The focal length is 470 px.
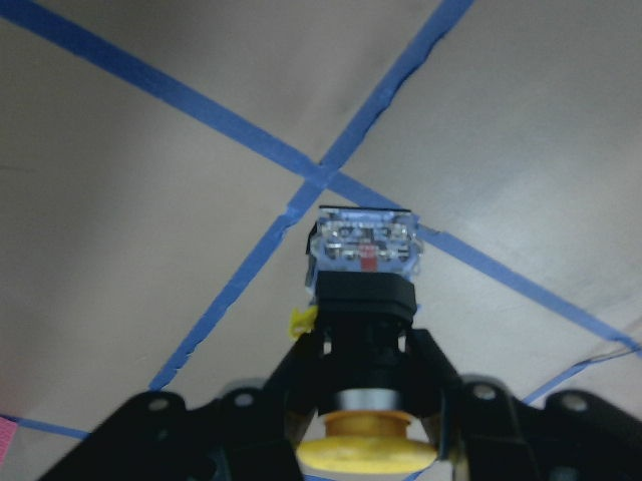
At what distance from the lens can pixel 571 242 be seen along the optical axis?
24.8 centimetres

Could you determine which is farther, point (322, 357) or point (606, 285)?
point (606, 285)

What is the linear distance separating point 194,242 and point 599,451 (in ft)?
0.58

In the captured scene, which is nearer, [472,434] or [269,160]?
[472,434]

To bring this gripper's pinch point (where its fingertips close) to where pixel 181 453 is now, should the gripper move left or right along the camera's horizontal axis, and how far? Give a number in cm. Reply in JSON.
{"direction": "left", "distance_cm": 4.1}

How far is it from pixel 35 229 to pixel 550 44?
225 millimetres

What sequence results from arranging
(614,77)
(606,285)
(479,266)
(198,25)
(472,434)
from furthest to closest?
(606,285) > (479,266) > (614,77) > (198,25) > (472,434)

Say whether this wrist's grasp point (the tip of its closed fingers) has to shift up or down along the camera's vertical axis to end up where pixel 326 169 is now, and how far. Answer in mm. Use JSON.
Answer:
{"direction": "up", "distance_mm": 68}

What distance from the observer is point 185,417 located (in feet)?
0.33

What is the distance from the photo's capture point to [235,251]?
0.23 meters

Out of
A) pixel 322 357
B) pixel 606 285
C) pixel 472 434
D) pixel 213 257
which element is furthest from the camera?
pixel 606 285

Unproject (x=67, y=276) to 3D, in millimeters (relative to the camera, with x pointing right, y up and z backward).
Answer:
(-125, -18, -225)

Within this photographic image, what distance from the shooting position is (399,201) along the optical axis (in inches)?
8.57

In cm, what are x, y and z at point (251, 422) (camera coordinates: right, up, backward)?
(-1.7, -3.9, -10.0)

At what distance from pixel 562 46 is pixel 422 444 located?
0.15m

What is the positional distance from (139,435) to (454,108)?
0.524ft

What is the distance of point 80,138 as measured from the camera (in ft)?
0.59

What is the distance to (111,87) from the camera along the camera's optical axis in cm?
16.9

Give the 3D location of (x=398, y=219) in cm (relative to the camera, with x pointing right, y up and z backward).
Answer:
(2.3, 0.6, -15.8)

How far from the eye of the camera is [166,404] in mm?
105

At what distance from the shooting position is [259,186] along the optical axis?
20.4cm

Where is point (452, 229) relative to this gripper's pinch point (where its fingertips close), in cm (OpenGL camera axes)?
(5.0, 4.3, -7.4)

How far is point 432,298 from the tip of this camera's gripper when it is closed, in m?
0.12

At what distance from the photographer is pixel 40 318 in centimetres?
24.1

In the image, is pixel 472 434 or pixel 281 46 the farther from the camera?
pixel 281 46

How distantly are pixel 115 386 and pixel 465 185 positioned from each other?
0.24m

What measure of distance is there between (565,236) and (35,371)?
0.994 feet
